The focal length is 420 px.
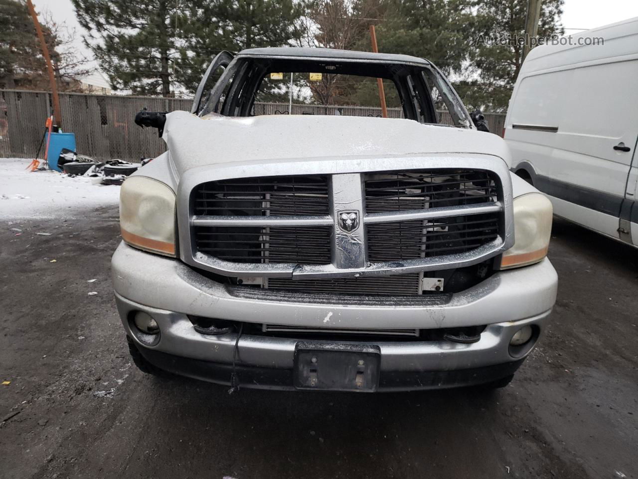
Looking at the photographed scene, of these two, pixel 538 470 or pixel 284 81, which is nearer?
pixel 538 470

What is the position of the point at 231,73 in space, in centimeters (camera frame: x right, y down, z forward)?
(-63, -120, 303)

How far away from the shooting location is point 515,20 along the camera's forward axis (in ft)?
58.1

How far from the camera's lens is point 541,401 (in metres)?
2.33

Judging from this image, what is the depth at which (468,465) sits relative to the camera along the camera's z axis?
1.83 meters

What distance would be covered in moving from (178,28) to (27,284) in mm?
14344

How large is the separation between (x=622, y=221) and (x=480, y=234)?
353 centimetres

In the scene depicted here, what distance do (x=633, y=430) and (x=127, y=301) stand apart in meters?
2.50

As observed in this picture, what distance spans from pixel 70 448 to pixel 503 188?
2166 millimetres

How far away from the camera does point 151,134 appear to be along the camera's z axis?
42.0 ft

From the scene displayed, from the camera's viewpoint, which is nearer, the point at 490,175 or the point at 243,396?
the point at 490,175

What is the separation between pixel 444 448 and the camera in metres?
1.93

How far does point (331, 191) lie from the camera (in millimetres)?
1588

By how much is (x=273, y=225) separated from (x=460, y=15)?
61.0 feet

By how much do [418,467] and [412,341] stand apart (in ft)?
1.92

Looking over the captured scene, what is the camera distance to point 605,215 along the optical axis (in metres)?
4.57

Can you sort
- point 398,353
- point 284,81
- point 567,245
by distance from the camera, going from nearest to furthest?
point 398,353 → point 567,245 → point 284,81

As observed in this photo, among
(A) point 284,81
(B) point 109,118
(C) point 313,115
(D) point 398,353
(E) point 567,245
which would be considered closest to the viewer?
(D) point 398,353

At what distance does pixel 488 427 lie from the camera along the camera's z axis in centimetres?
209

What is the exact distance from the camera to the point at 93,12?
15.3 metres

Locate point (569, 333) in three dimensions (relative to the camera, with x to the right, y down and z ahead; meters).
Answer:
(1.88, 0.71, 3.17)

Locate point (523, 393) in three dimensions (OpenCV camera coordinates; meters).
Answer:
(1.16, 0.87, 2.40)

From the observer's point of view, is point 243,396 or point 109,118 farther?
point 109,118
